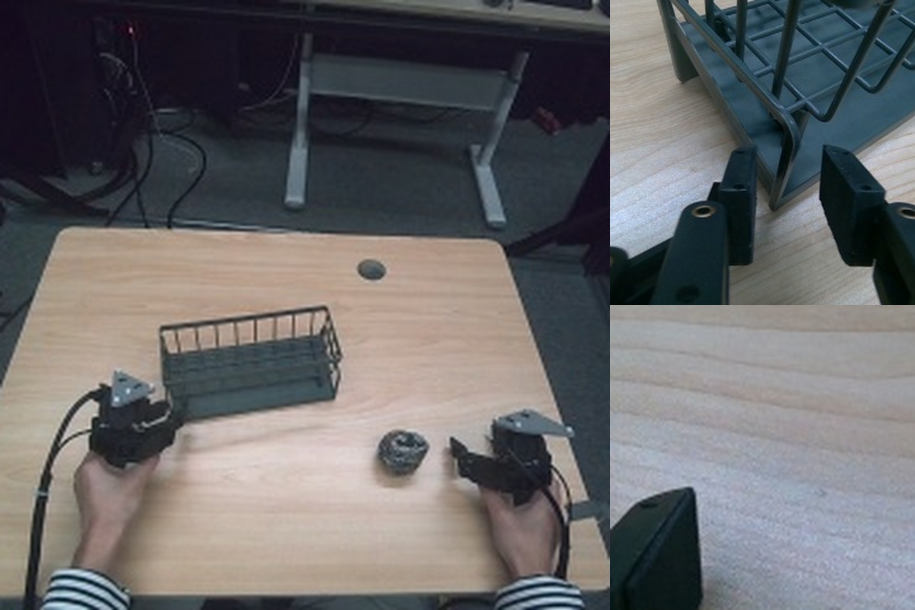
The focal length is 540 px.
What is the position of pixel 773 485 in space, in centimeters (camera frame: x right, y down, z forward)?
(0.3, 0.6, 11.9)

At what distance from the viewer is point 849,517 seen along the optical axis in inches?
4.44

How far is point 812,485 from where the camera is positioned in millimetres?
118

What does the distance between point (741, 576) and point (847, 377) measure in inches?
2.29

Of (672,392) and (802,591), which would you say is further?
(672,392)

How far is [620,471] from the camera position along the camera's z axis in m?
0.12

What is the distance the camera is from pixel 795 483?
0.12 meters

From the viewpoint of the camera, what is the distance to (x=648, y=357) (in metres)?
0.14

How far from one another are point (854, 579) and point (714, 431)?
0.05 metres

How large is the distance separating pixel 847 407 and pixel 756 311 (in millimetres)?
41

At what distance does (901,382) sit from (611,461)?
0.07 metres

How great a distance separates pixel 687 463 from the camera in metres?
0.12

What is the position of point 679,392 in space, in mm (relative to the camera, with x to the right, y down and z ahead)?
(-20, -16, 136)

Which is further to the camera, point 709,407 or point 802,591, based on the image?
point 709,407

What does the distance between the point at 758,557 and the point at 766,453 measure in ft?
0.09

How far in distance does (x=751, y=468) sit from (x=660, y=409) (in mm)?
29

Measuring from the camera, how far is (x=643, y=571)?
0.07 m

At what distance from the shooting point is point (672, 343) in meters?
0.15

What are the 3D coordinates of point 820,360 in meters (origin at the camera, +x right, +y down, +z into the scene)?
(0.015, -0.025, 0.139)

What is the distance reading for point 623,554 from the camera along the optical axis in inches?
2.84
